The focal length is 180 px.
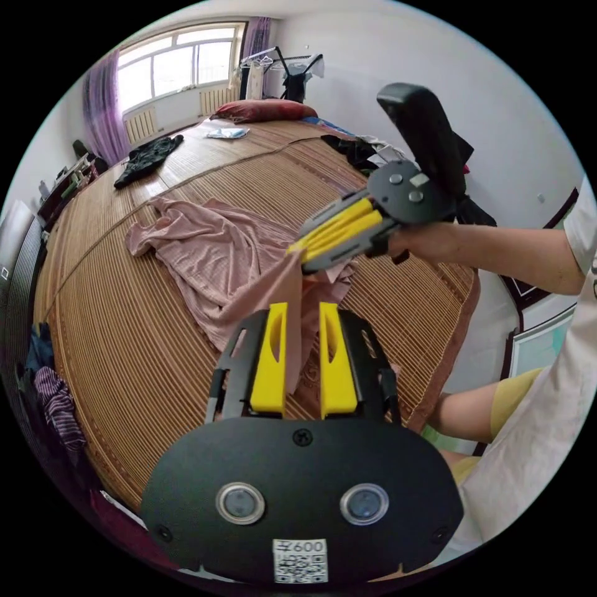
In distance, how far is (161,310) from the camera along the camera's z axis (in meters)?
0.373

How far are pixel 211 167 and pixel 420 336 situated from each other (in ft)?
3.642

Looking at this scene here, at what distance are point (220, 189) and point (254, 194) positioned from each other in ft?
0.479

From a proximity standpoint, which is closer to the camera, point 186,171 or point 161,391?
point 161,391

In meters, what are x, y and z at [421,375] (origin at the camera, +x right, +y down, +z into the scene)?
(0.361, 0.214, 0.429)

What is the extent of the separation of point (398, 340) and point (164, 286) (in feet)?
2.246

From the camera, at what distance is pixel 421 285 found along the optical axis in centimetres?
55.0

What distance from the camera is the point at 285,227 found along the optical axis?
52.7 centimetres

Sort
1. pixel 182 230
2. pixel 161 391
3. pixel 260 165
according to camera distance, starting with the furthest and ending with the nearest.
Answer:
pixel 260 165
pixel 182 230
pixel 161 391

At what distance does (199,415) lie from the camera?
1.001 feet

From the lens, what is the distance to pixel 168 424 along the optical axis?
10.95 inches

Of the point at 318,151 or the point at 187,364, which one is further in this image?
the point at 318,151

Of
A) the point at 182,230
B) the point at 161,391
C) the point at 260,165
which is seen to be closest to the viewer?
the point at 161,391

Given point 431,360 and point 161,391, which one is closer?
point 161,391

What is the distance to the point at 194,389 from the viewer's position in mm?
326

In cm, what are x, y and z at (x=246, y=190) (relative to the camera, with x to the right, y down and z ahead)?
(-21.4, -44.1, 57.6)

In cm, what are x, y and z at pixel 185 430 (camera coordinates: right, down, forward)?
(-26.7, 28.7, 28.3)

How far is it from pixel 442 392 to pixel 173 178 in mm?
1390

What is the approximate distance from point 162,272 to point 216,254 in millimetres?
172

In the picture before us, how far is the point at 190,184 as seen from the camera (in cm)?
54.8

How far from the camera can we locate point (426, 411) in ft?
1.255

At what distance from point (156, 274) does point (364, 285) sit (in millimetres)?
620

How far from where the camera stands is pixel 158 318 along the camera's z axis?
0.365 metres
